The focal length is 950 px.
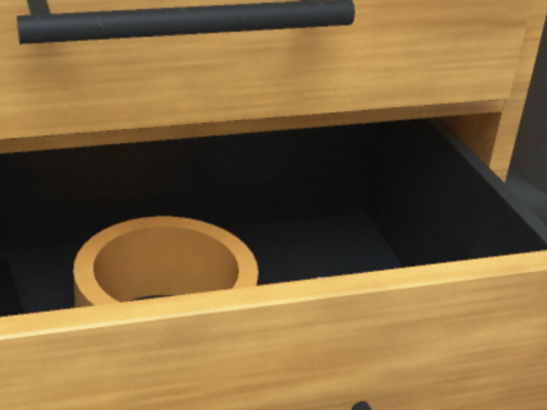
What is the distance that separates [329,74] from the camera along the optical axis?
444 millimetres

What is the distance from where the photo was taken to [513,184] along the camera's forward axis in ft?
2.491

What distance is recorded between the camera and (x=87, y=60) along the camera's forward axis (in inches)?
15.85

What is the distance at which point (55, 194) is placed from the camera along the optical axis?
0.564 metres

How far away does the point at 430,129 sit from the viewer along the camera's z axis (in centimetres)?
54.5

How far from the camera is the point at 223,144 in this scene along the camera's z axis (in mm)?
582

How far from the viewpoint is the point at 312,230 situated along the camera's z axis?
0.622 meters

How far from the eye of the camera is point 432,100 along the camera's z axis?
0.470m

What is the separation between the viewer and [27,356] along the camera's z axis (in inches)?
13.10
